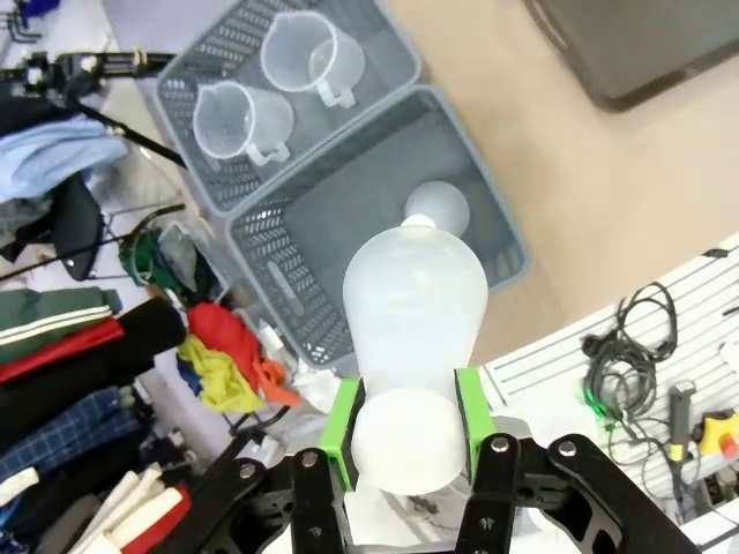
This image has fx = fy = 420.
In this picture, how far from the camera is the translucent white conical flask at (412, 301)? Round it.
Around 7 inches.

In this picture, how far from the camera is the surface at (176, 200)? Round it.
Around 69 inches.

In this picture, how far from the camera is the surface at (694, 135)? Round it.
Around 16 inches.

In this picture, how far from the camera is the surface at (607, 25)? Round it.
Around 16 inches.

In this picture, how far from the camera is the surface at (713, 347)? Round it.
Around 23 inches.

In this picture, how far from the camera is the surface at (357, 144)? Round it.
Around 19 inches.

